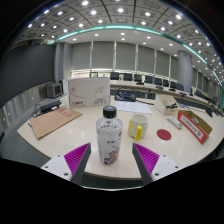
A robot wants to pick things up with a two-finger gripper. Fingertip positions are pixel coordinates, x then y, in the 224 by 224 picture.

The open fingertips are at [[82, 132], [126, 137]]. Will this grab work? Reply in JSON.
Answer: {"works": false, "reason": "misses"}

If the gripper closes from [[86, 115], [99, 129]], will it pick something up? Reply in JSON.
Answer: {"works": false, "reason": "misses"}

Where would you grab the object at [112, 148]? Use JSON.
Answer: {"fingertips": [[95, 120], [124, 120]]}

